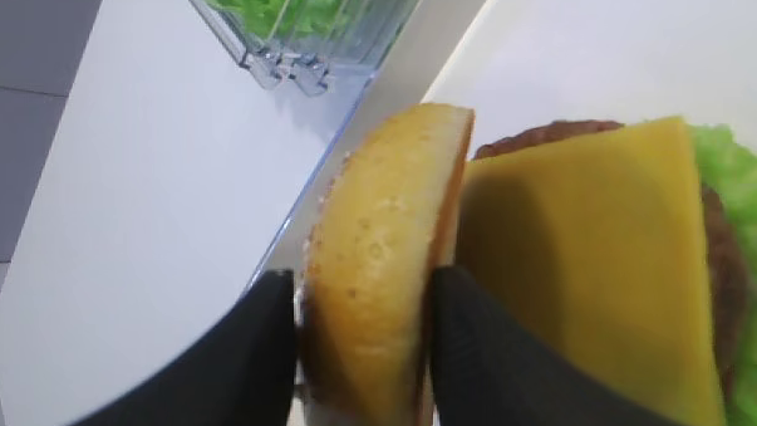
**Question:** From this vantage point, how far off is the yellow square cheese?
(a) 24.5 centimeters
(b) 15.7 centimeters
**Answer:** b

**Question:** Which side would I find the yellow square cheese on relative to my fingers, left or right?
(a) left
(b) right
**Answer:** b

